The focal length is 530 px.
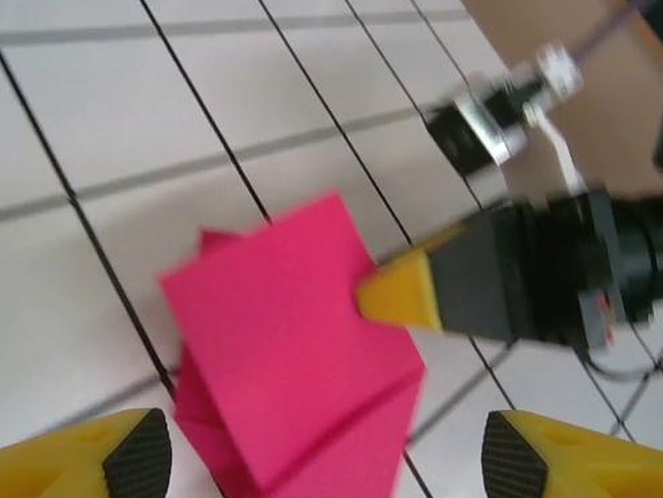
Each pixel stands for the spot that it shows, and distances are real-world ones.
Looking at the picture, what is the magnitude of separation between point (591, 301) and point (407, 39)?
362mm

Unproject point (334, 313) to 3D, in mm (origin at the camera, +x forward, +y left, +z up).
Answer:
(237, -1, -29)

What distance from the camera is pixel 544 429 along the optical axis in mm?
81

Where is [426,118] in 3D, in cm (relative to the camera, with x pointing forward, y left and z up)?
(45.8, -8.2, 11.3)

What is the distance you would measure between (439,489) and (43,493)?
279 millimetres

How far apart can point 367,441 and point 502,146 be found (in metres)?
0.148

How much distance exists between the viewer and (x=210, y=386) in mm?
205

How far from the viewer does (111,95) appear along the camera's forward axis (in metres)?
0.297

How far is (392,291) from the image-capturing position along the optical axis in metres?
0.232

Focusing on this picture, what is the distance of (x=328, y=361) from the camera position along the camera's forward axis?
0.233 meters

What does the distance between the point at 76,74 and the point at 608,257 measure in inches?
11.21

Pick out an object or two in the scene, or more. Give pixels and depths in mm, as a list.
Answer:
- paper (296, 361): 225 mm

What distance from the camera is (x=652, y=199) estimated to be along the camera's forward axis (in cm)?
25.5

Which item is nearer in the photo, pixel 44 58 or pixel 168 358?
pixel 168 358

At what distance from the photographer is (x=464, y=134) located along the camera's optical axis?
0.259 metres

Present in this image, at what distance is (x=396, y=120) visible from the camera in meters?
0.433

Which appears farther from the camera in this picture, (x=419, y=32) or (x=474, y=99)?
(x=419, y=32)
